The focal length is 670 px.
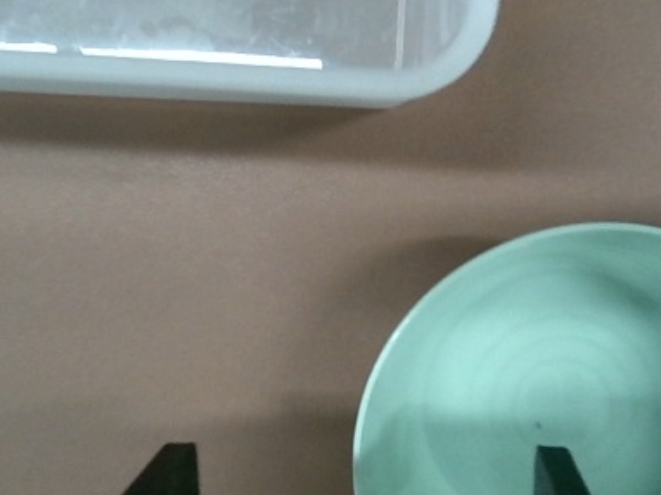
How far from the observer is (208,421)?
0.209m

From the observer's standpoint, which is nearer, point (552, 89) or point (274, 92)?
point (274, 92)

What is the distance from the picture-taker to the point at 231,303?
0.205 meters

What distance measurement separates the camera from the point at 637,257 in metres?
0.172

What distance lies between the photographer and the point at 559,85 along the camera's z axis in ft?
0.616

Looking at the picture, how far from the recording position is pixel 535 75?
0.618 feet

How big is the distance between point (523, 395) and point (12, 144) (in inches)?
6.63

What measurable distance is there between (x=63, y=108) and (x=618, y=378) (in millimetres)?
183

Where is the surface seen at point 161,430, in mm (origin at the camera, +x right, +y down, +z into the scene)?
(-51, 56, 211)

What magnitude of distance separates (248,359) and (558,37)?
0.432 feet

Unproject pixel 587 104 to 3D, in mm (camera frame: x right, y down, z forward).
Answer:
(75, -42, 188)

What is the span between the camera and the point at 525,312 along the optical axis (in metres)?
0.194

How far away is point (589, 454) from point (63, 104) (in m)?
0.188

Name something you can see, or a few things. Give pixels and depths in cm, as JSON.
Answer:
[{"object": "bowl", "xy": [627, 372], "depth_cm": 19.3}]

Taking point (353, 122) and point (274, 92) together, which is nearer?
point (274, 92)

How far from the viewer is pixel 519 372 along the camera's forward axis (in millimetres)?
197

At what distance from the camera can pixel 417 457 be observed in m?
0.194
